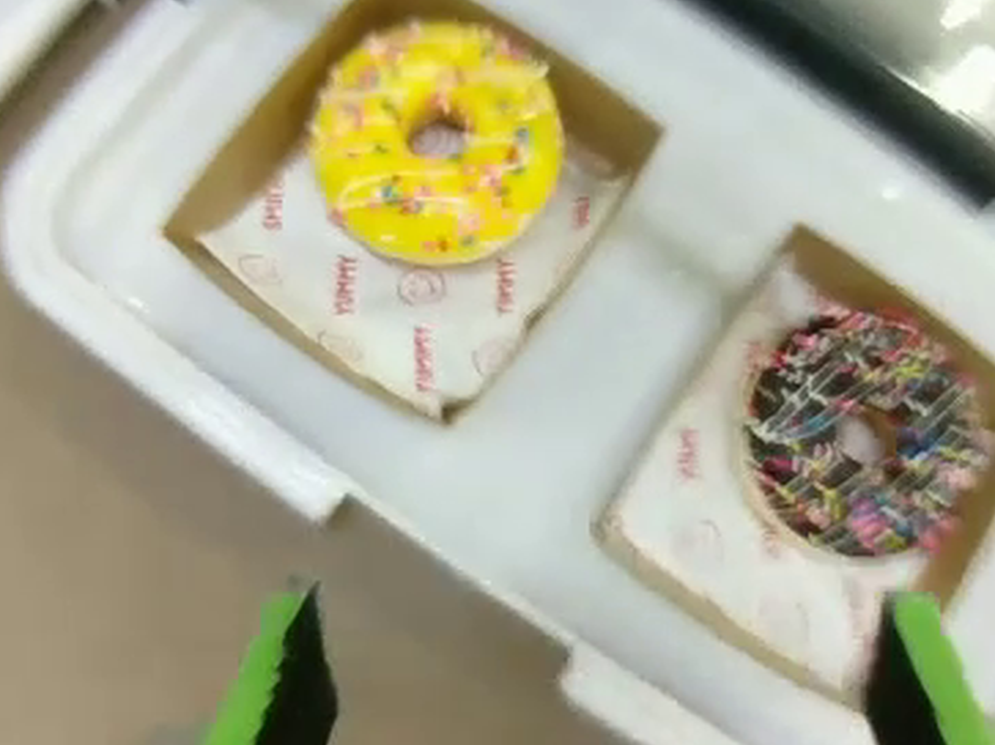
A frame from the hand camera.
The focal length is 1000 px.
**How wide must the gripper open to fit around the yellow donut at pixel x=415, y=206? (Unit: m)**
~0.092 meters.

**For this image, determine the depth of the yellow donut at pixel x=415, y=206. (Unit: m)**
~0.342 meters.

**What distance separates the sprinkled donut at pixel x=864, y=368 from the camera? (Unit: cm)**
~34.4 centimeters.

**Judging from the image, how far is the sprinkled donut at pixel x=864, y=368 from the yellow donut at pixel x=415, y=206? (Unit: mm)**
~169 millimeters.

